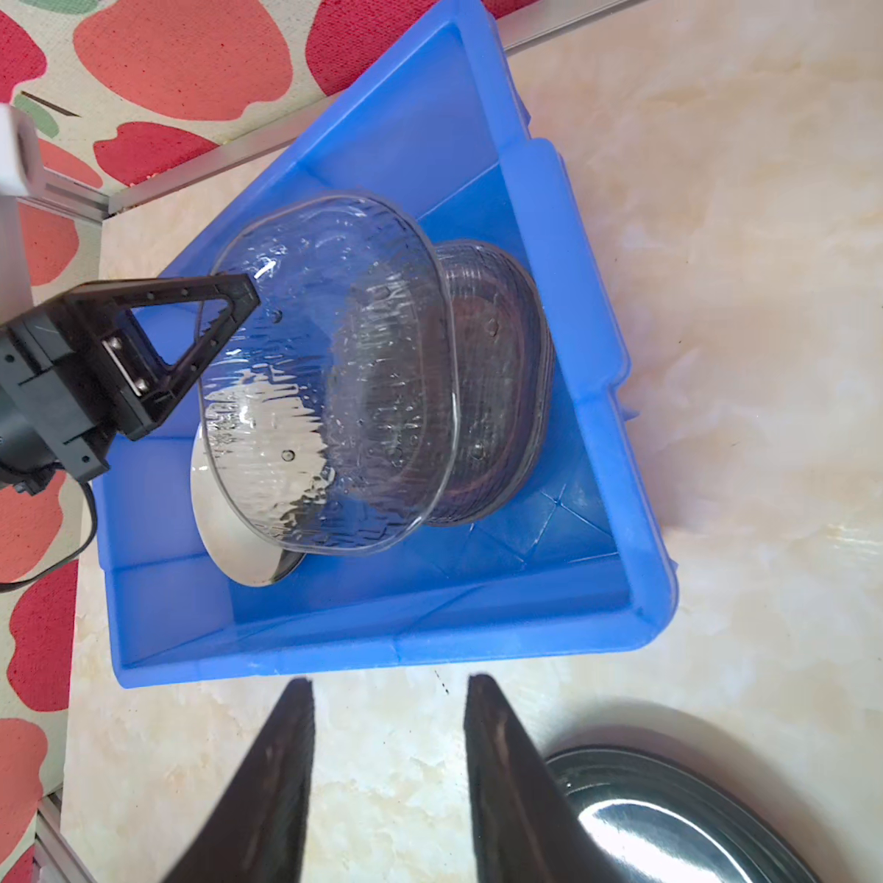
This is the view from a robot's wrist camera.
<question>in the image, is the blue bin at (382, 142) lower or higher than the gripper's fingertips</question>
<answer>higher</answer>
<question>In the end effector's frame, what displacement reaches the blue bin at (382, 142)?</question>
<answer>0.1 cm right, then 9.4 cm up, then 22.8 cm forward</answer>
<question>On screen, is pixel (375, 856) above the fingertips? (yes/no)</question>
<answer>no</answer>
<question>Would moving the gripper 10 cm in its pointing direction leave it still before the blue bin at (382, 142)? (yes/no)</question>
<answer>yes</answer>
